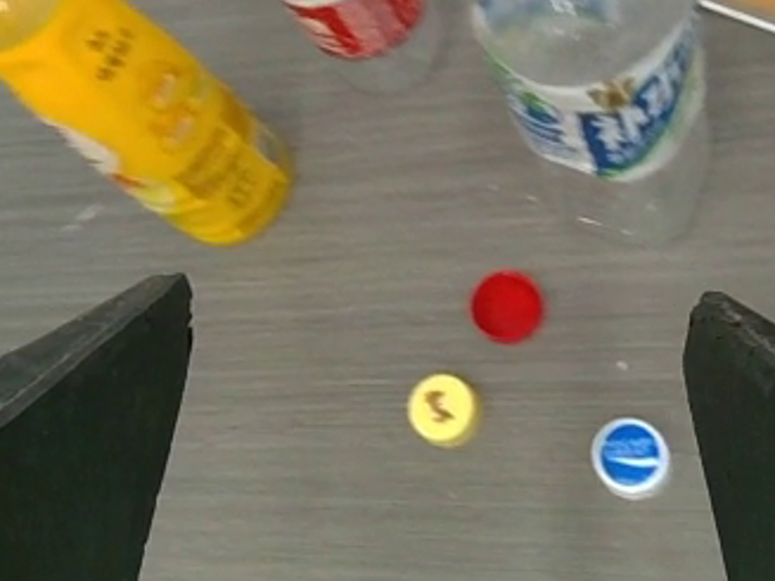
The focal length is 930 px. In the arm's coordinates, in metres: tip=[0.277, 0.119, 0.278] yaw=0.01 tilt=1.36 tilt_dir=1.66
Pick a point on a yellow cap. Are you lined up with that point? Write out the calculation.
Yellow cap: at (442, 401)
Going straight down, the gripper lands at: (645, 524)
Offset right in the picture ≈ -0.081 m
Offset up in the picture ≈ 0.052 m
Picture right, in the arm's axes = (cos(yaw), sin(yaw)) = (cos(0.01), sin(0.01)) = (1.000, 0.010)
Picture up, in the arm's axes = (-sin(yaw), cos(yaw)) = (-0.010, 1.000)
Move = offset right × picture right + offset up × picture up = -0.081 × (1.000, 0.010) + 0.052 × (-0.010, 1.000) = (-0.082, 0.051) m
New position = tip + move = (0.277, 0.119) + (-0.082, 0.051) = (0.195, 0.170) m
Distance to move = √((-0.082)² + 0.051²) = 0.097 m
Lined up (within 0.02 m)? 0.097 ≥ 0.02, so no
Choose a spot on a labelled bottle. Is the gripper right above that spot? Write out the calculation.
Labelled bottle: at (584, 20)
Going straight down, the gripper lands at: (645, 524)
Offset right in the picture ≈ 0.014 m (as if seen from straight overhead; perspective puts the point's pixel left of the landing spot)
Offset up in the picture ≈ 0.126 m
Picture right, in the arm's axes = (cos(yaw), sin(yaw)) = (cos(0.01), sin(0.01)) = (1.000, 0.010)
Picture up, in the arm's axes = (-sin(yaw), cos(yaw)) = (-0.010, 1.000)
Move = offset right × picture right + offset up × picture up = 0.014 × (1.000, 0.010) + 0.126 × (-0.010, 1.000) = (0.013, 0.126) m
New position = tip + move = (0.277, 0.119) + (0.013, 0.126) = (0.290, 0.245) m
Distance to move = √(0.013² + 0.126²) = 0.127 m
Lined up (within 0.02 m)? 0.127 ≥ 0.02, so no
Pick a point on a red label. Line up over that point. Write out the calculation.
Red label: at (359, 27)
Going straight down, the gripper lands at: (645, 524)
Offset right in the picture ≈ -0.102 m
Offset up in the picture ≈ 0.211 m
Picture right, in the arm's axes = (cos(yaw), sin(yaw)) = (cos(0.01), sin(0.01)) = (1.000, 0.010)
Picture up, in the arm's axes = (-sin(yaw), cos(yaw)) = (-0.010, 1.000)
Move = offset right × picture right + offset up × picture up = -0.102 × (1.000, 0.010) + 0.211 × (-0.010, 1.000) = (-0.104, 0.210) m
New position = tip + move = (0.277, 0.119) + (-0.104, 0.210) = (0.173, 0.329) m
Distance to move = √((-0.104)² + 0.210²) = 0.234 m
Lined up to begin with (within 0.02 m)? 0.234 ≥ 0.02, so no
